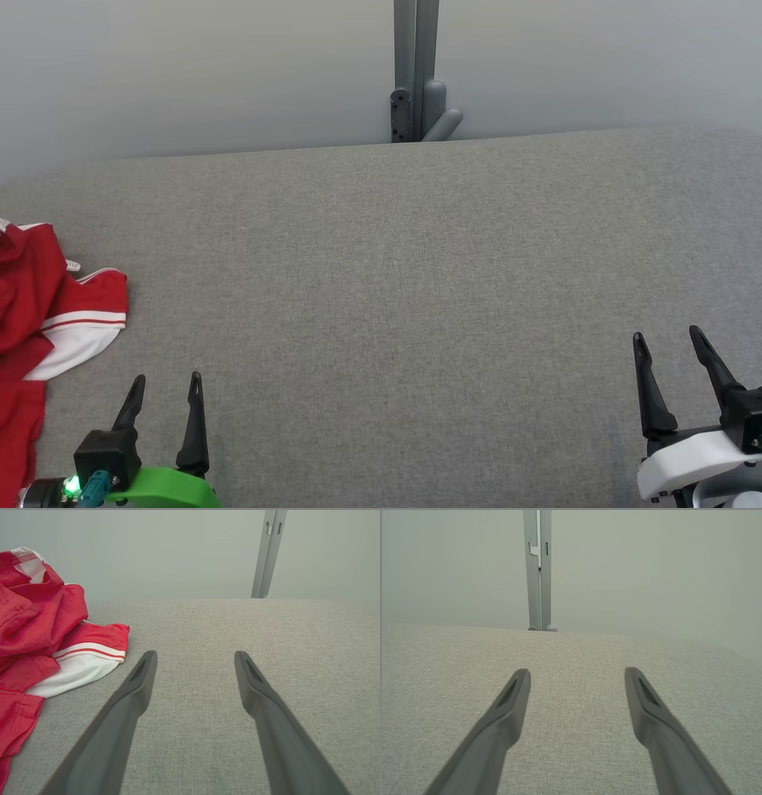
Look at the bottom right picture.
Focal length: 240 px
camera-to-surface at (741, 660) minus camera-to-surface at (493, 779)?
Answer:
Depth-wise, the surface at (741, 660) exceeds the surface at (493, 779) by 37.2cm.
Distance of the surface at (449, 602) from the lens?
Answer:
Seen from the camera, the surface at (449, 602) lies at a depth of 78.7cm.
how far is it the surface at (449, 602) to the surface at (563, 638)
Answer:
The real-world distance between the surface at (449, 602) and the surface at (563, 638) is approximately 53.9cm.
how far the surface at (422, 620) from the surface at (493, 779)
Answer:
The surface at (422, 620) and the surface at (493, 779) are 91.9cm apart.
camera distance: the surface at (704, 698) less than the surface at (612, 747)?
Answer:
No.
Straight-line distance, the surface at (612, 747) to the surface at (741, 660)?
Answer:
The segment joining the surface at (612, 747) and the surface at (741, 660) has a length of 35.3cm.
